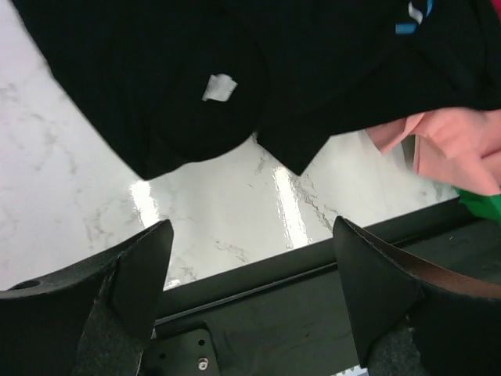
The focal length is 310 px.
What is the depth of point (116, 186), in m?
0.30
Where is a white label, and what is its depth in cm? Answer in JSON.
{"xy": [220, 88], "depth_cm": 31.5}
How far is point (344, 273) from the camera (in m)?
0.13
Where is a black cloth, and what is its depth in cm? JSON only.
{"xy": [321, 68], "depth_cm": 31.0}
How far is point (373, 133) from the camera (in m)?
0.30
